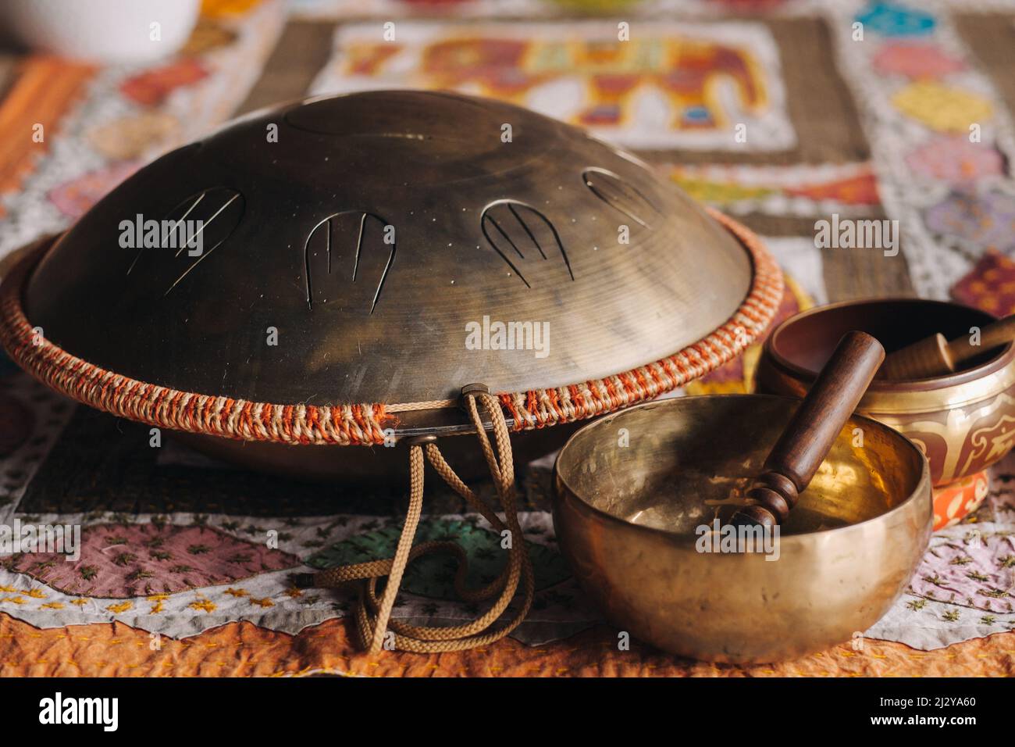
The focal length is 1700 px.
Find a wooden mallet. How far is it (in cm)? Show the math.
Position in the image: (813, 431)
Edge pixels: (752, 524), (870, 335)
Span in pixels = √((870 - 752)² + (524 - 335)²) = 223 px
Actual span ≈ 9.2 cm
Depth = focal length · actual span / span in pixels = 1700 · 9.2 / 223 = 70.1 cm
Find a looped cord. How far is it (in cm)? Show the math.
Position in the image: (407, 553)
Edge pixels: (397, 648), (503, 411)
Span in pixels = √((503 - 397)² + (648 - 411)²) = 260 px
Actual span ≈ 11.0 cm
Depth = focal length · actual span / span in pixels = 1700 · 11.0 / 260 = 71.9 cm
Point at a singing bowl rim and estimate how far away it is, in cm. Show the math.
Position in the image: (797, 537)
Edge pixels: (553, 466), (927, 479)
Span in pixels = √((927 - 553)² + (479 - 466)²) = 374 px
Actual span ≈ 14.8 cm
Depth = focal length · actual span / span in pixels = 1700 · 14.8 / 374 = 67.3 cm
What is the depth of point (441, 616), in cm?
74.2
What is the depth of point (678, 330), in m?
0.78
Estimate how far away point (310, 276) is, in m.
0.75
